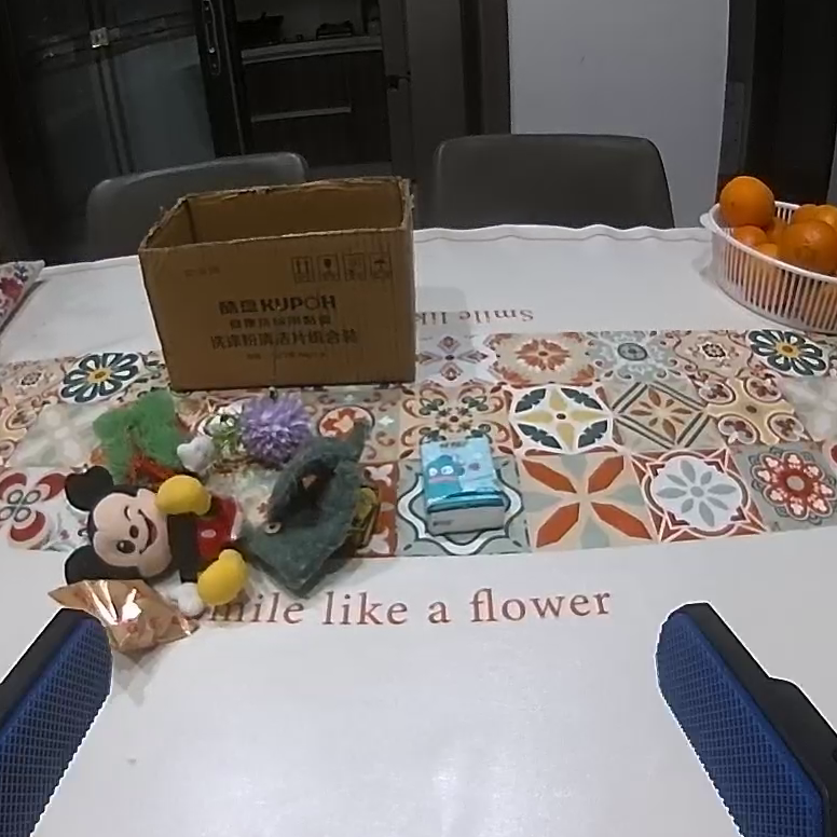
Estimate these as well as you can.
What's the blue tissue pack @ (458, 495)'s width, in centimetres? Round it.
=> 6 centimetres.
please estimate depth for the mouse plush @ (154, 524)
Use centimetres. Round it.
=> 42 centimetres.
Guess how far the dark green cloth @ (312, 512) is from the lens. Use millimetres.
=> 439 millimetres.
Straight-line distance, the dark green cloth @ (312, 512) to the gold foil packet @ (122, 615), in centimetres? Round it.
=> 14 centimetres.
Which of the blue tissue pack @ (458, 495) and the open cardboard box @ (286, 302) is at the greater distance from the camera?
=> The open cardboard box.
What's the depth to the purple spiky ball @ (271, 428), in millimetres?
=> 502 millimetres.
